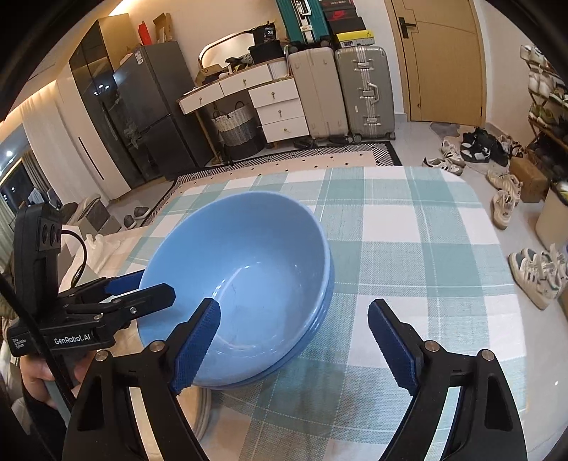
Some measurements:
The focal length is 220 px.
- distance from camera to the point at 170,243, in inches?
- 8 inches.
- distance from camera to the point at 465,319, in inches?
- 7 inches.
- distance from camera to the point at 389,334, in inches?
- 3 inches.
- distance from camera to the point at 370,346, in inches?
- 8 inches.
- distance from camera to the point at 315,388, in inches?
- 7 inches.
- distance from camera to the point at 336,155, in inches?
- 60 inches.
